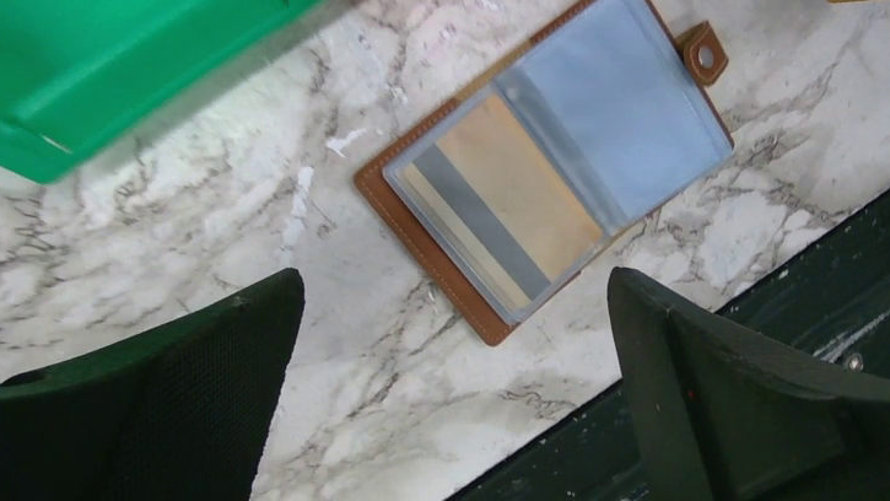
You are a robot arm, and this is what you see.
Looking down the gripper's axis, the fingertips are behind the tan credit card at 505,189 by 8.0 centimeters.
The left/right gap between the gripper fingers and the tan credit card at 505,189 measures 1.8 centimeters to the right.
